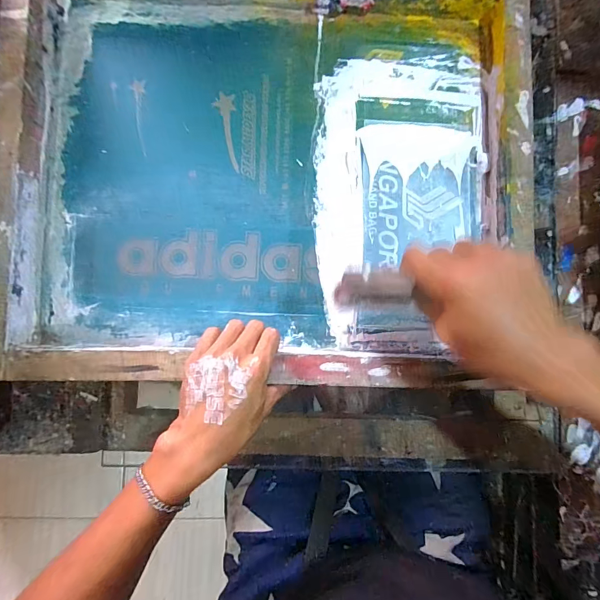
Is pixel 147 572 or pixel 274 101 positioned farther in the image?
pixel 147 572

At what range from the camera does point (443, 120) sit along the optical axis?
1.339ft

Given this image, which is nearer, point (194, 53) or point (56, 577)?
point (56, 577)

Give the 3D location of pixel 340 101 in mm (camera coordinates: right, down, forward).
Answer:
(49, -227, 415)

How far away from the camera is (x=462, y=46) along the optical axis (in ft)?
1.345

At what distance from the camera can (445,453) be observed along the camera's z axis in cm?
41.9

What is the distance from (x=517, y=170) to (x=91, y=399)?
52.3 centimetres

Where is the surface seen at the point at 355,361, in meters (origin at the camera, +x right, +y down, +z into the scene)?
(0.058, 0.062, 0.364)

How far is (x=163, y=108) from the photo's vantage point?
1.412 ft

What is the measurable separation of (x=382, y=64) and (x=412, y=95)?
0.049 meters

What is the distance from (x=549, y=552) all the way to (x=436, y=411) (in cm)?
19.6

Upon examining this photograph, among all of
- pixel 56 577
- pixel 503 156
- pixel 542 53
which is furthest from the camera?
pixel 542 53

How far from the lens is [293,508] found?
1.466ft

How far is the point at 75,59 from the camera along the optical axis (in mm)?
438

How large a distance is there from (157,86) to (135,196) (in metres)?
0.129

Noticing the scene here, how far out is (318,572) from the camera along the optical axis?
41.5cm

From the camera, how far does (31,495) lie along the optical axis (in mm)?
1049

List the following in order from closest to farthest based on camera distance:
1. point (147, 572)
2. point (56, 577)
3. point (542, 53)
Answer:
point (56, 577) → point (542, 53) → point (147, 572)

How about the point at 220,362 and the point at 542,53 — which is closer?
the point at 220,362

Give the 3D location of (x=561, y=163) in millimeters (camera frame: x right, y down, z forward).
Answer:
(312, -162, 408)

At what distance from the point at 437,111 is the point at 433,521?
476 mm

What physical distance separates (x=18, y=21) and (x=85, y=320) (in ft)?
1.016

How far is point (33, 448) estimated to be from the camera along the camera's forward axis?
1.398 feet
